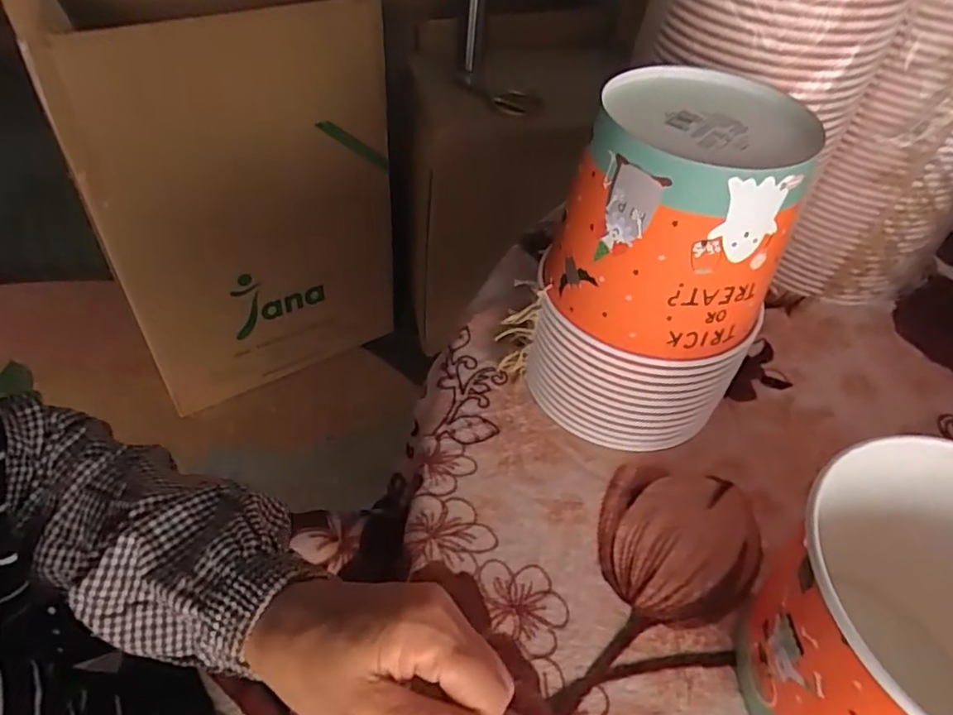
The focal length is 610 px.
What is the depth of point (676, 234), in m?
0.369
